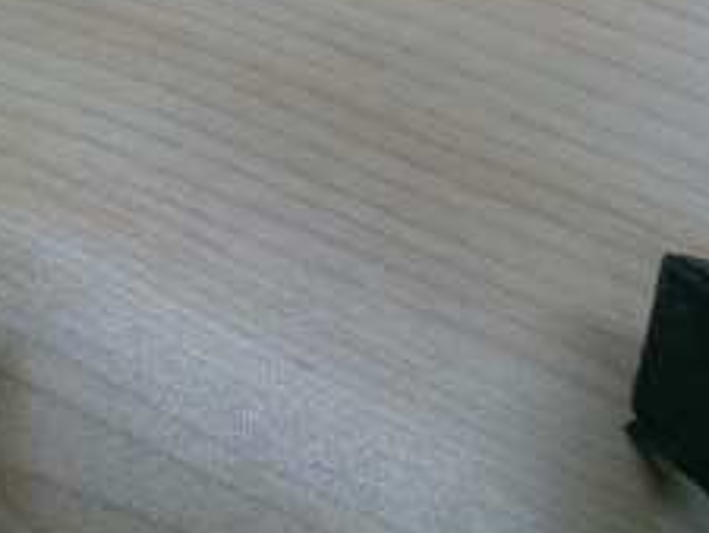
measured depth of the spot at pixel (222, 528) - 3.5in
measured depth of the spot at pixel (445, 370) - 4.0in
measured depth of the spot at pixel (575, 332) - 4.2in
measured depth of the spot at pixel (411, 231) - 4.3in
measured depth of the spot at pixel (489, 67) - 5.0in
measured depth of the spot at pixel (225, 395) - 3.8in
the spot at pixel (244, 93) z-depth - 4.6in
distance from the spot at pixel (445, 370) to the spot at pixel (489, 67) - 2.2in
